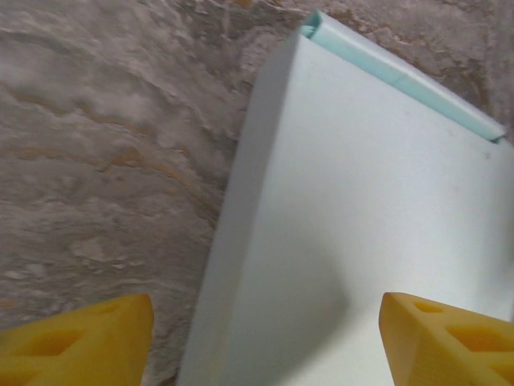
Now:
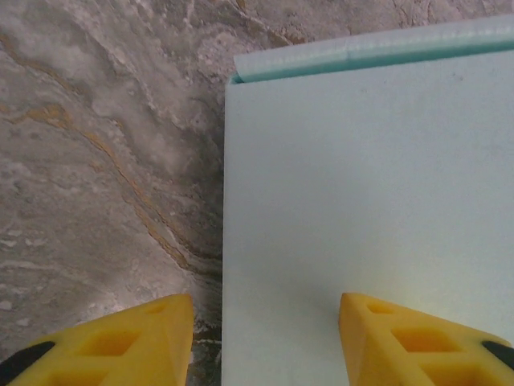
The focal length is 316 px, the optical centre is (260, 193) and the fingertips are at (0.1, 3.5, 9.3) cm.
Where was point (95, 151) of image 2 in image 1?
[167, 179]
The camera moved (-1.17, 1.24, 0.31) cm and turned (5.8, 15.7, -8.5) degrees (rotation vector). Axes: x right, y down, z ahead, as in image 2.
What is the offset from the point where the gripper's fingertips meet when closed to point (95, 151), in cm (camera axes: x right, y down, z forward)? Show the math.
In image 1: (167, 179)
Lens distortion: small
Without the rotation = (167, 179) rotated by (-5.8, -15.7, 8.5) degrees = (64, 189)
Shift in y = 189 − 151 = 38 px
Pixels from centre = 189 − 193 = -4 px
Depth = (focal length × move down − pixels from centre × move ahead) ÷ shift = (316 × 1.24 − (-4) × 0.31) ÷ 38 = (391.84 − (-1.24)) ÷ 38 = 393.08 ÷ 38 = 10.3 cm
Right of the camera = (x − centre x) × depth ÷ focal length = (95 − 260) × 10.3 ÷ 316 = -5.4 cm
Down from the camera = (y − centre y) × depth ÷ focal length = (151 − 193) × 10.3 ÷ 316 = -1.4 cm
From the fingertips = (right, down, depth) − fingertips = (-5.4, -1.4, 10.3) − (0.1, 3.5, 9.3) = (-5.5, -4.9, 1.0) cm
Between the fingers? no
